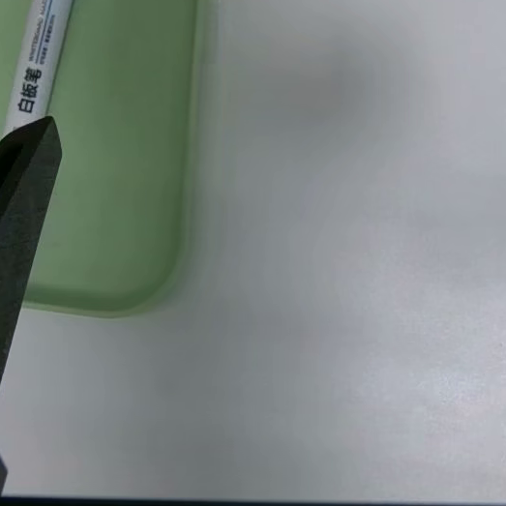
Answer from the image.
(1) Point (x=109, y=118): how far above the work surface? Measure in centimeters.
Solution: 0.0
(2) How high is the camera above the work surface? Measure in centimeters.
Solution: 26.3
